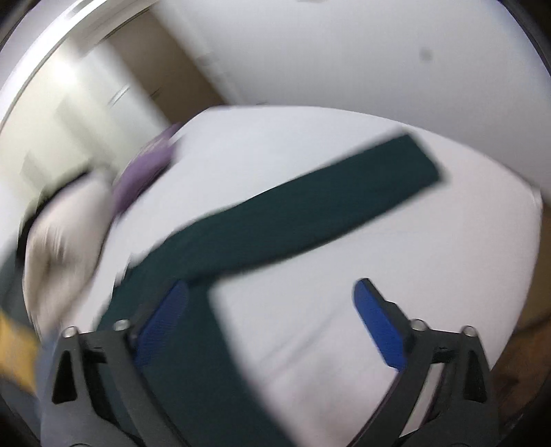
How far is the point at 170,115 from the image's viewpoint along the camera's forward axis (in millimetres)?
2161

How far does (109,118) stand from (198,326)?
231.1cm

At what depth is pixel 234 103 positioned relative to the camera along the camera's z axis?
2407mm

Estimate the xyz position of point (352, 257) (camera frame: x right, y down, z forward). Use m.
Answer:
(0.086, 0.039, 0.214)

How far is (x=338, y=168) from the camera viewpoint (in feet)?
0.949

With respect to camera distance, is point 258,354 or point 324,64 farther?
point 324,64

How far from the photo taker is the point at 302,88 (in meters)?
1.316

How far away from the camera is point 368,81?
2.754ft

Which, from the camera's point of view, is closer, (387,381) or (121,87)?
(387,381)

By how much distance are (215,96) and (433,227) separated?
2797 mm

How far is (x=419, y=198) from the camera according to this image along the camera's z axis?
0.197 m

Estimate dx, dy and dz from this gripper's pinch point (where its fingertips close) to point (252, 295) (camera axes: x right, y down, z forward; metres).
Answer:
(-0.025, 0.057, 0.128)

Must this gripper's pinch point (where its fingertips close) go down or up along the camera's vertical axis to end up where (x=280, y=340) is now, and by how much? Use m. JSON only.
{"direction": "down", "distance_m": 0.092}

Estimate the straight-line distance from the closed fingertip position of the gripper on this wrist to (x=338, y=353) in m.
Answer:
0.113

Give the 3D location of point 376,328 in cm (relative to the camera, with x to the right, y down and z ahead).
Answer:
(5.0, 5.1, 8.3)

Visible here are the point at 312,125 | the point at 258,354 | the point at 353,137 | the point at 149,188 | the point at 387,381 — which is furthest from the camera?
the point at 149,188

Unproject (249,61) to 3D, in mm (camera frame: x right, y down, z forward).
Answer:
(-186, -1369, 1429)

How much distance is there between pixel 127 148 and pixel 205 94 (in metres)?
1.176

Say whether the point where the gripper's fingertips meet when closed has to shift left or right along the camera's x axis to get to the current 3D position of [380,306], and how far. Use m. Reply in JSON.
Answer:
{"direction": "right", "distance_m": 0.049}

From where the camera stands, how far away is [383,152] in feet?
0.840

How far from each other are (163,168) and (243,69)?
1426 millimetres

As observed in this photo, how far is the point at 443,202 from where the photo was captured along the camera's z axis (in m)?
0.175

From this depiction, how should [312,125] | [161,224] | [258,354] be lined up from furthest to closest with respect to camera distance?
[161,224], [312,125], [258,354]

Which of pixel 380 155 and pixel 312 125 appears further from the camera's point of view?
pixel 312 125

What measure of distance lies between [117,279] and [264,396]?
622 millimetres

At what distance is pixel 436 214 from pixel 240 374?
28.0 cm

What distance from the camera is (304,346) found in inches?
7.33
